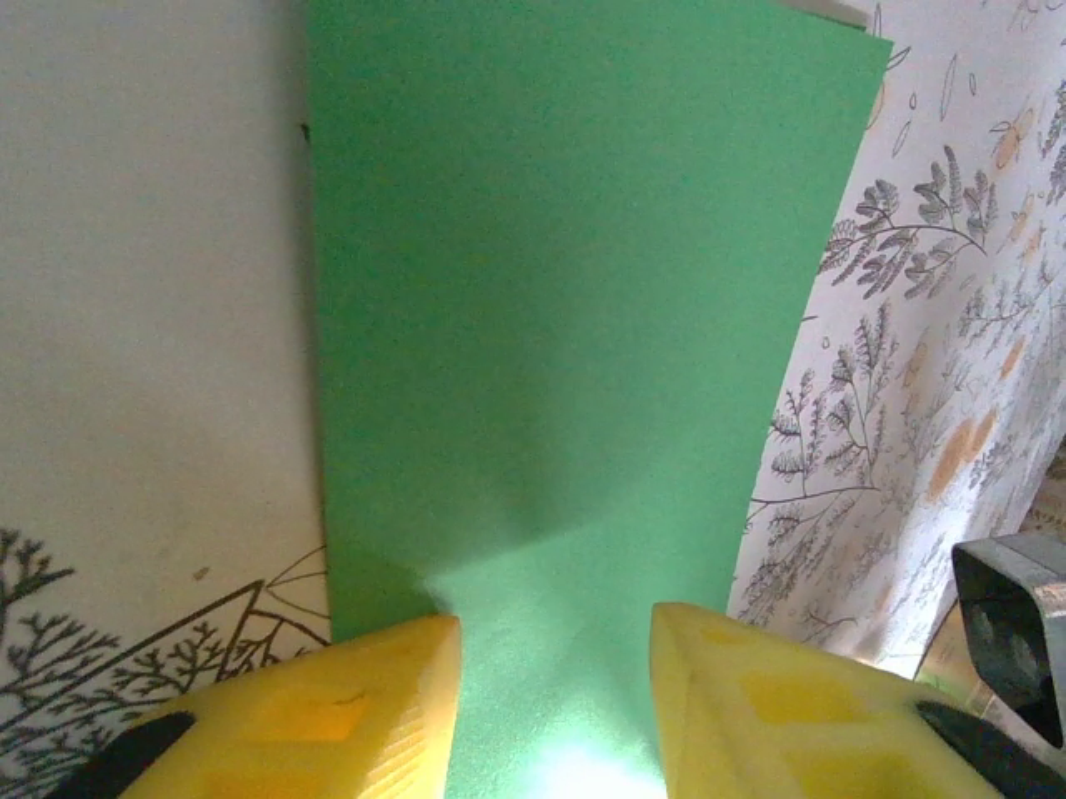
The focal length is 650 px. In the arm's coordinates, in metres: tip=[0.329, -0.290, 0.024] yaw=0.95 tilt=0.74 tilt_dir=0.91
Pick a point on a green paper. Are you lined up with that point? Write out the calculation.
Green paper: pixel (578, 195)
Where the gripper would land if lowered vertically: (510, 603)
Error right in the picture ≈ 0.013 m
Error up in the picture ≈ 0.060 m
Picture right, in the arm's axes = (cos(yaw), sin(yaw)) = (cos(0.95), sin(0.95)) = (0.582, 0.813)
Picture up, in the arm's axes = (-sin(yaw), cos(yaw)) = (-0.813, 0.582)
Move = error right × picture right + error up × picture up = 0.013 × (0.582, 0.813) + 0.060 × (-0.813, 0.582) = (-0.041, 0.045) m
Target = tip + move = (0.329, -0.290) + (-0.041, 0.045) = (0.288, -0.245) m
Length of the move = √((-0.041)² + 0.045²) = 0.061 m
Lined up (within 0.02 m)? 0.061 ≥ 0.02, so no
